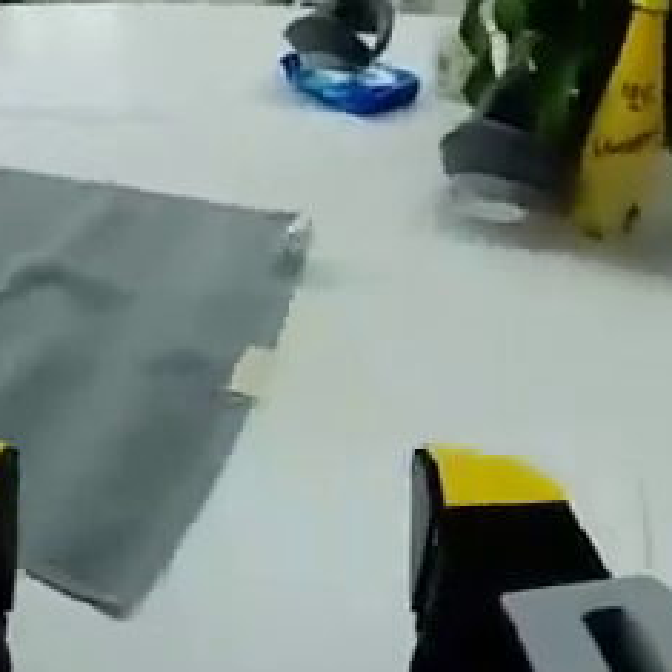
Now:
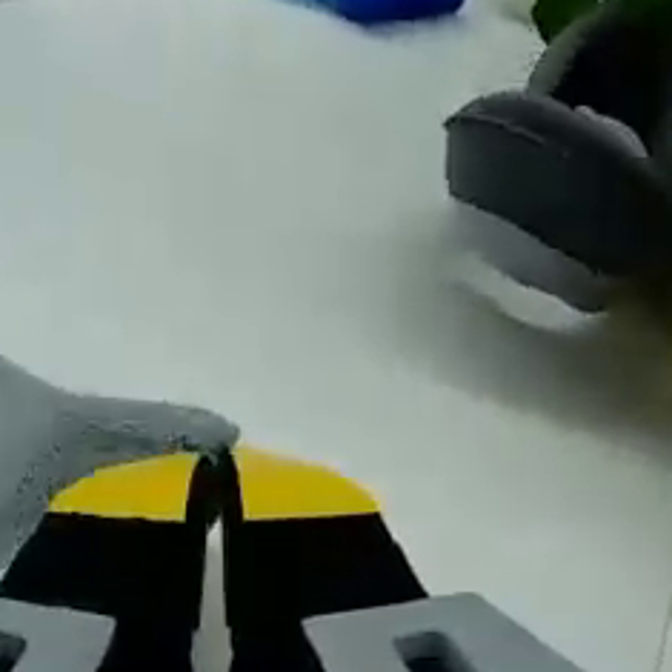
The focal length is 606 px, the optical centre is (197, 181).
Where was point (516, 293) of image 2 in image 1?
[490, 208]
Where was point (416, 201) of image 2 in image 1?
[429, 188]
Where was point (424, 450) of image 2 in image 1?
[473, 265]
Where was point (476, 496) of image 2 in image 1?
[501, 275]
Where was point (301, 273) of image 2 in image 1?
[394, 220]
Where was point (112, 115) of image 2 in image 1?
[265, 175]
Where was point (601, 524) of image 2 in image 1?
[558, 279]
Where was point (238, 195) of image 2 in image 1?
[350, 198]
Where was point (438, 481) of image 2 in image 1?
[484, 273]
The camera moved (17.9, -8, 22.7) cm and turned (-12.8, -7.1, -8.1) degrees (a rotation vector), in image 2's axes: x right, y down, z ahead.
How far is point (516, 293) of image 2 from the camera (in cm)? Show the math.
Same point in image 1: (490, 208)
Lens distortion: too large to triangulate
Estimated depth: about 20.9 cm
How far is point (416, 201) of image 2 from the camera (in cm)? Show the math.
Same point in image 1: (429, 188)
Lens distortion: too large to triangulate
Estimated depth: about 24.9 cm
